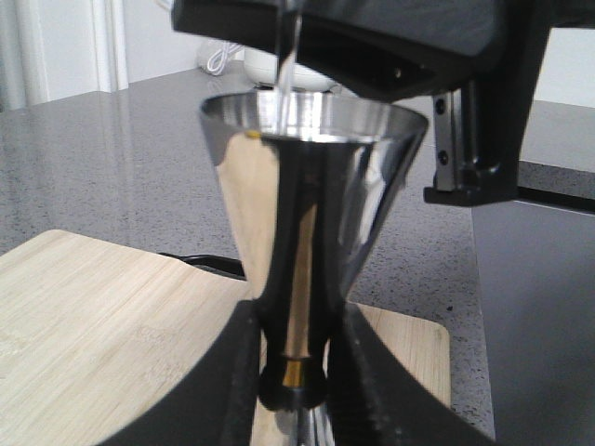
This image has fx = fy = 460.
From the camera's viewpoint, the closer of the spot at <179, 203> and the spot at <335, 229> is the spot at <335, 229>.
Judging by eye, the spot at <100, 312> is 25.3 centimeters from the camera.
From the viewpoint of this photo, the spot at <33, 257> is 29.5 centimeters away.
The distance between the lens and the spot at <307, 55> is 13.4 centimeters.
